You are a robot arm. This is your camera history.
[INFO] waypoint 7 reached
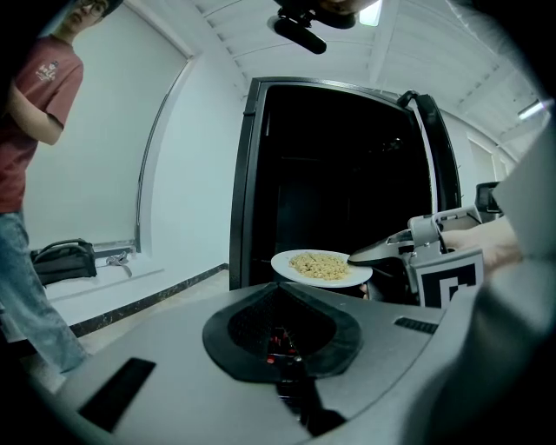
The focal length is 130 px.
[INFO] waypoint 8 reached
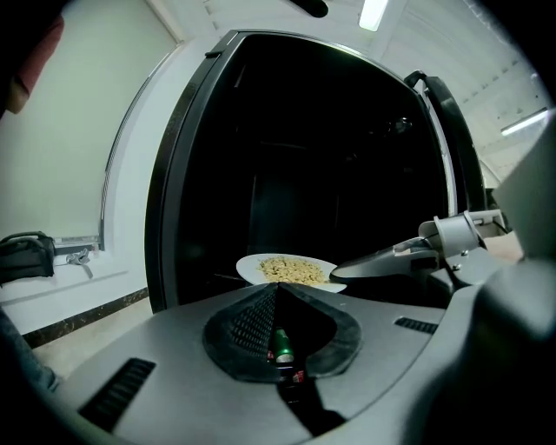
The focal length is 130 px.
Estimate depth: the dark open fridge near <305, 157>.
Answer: 40.0 cm
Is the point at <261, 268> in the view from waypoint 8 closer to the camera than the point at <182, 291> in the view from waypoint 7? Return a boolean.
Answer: true
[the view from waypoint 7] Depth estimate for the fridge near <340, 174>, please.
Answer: 47.8 cm
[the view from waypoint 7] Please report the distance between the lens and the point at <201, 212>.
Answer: 125.3 cm
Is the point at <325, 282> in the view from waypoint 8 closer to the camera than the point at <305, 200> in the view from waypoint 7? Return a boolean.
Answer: true
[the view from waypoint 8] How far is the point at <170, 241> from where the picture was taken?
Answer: 8.5 cm
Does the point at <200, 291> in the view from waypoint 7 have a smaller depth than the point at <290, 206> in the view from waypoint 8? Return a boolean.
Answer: false
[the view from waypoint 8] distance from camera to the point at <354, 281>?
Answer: 11.4 cm
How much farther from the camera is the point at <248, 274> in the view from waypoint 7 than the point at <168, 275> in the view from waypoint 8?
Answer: 10.8 cm
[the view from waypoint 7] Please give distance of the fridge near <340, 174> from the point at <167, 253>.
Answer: 133.9 cm
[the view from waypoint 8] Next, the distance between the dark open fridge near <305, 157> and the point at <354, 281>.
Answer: 39.2 cm
